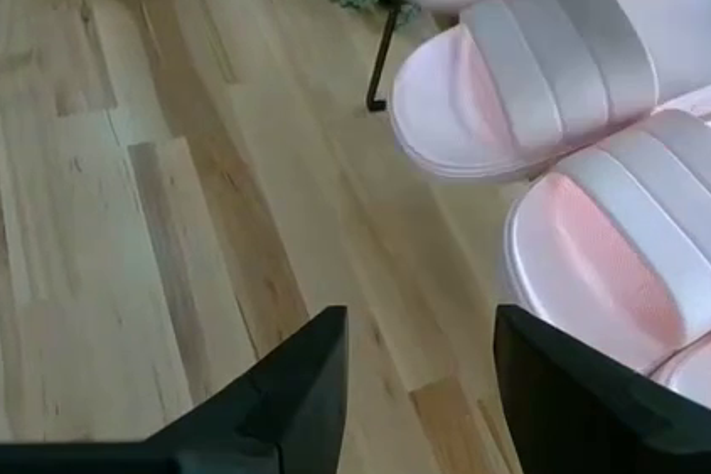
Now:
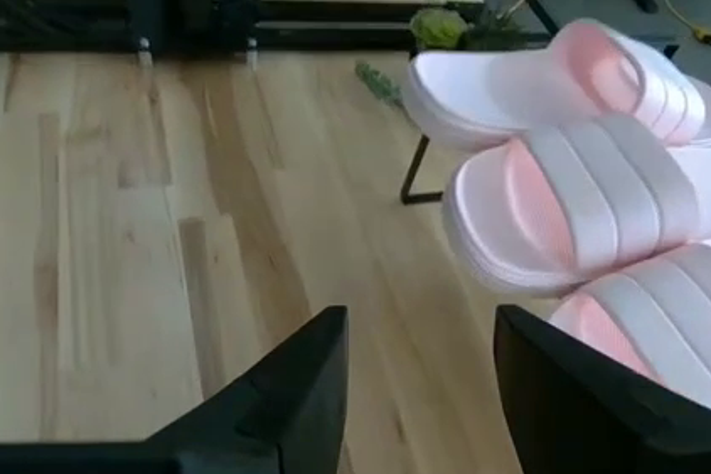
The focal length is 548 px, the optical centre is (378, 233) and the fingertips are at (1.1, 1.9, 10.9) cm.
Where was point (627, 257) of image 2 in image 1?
[576, 135]
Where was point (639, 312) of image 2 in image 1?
[616, 187]
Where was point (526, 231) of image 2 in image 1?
[473, 126]
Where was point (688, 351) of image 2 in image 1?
[668, 222]
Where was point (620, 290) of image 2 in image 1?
[595, 166]
